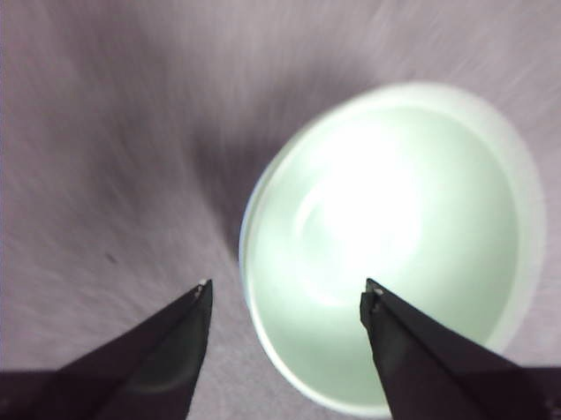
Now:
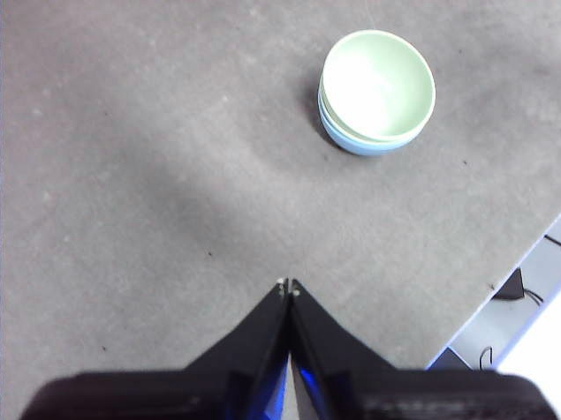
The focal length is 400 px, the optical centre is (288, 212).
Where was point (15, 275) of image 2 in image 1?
out of view
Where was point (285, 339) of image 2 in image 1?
on the gripper
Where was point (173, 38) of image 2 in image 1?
out of view
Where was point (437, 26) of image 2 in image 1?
out of view
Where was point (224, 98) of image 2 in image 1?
out of view
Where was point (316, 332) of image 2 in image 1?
on the gripper
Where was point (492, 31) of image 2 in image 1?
out of view
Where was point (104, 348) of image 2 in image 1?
out of view
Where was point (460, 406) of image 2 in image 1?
on the gripper
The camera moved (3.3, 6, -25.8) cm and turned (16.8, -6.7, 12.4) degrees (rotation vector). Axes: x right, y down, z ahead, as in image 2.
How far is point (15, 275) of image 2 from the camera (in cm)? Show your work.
In image 1: out of view, so can't triangulate
Depth by eye ≈ 45.5 cm
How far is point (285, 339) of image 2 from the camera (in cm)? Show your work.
In image 1: it moves with the camera, so can't triangulate
Depth by eye ≈ 11.5 cm
